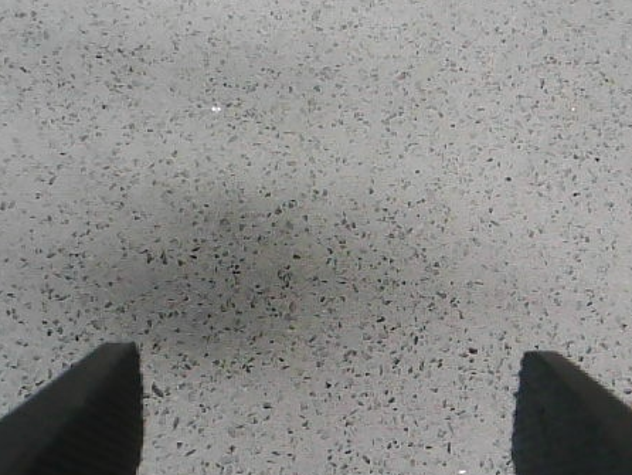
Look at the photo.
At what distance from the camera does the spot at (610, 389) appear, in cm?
26.6 cm

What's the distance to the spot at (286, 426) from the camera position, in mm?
255 mm

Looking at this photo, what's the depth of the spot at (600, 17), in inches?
12.7 in

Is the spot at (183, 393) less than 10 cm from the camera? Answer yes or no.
no

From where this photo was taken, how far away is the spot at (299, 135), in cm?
29.3 cm

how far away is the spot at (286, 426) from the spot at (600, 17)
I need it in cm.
23.2 cm

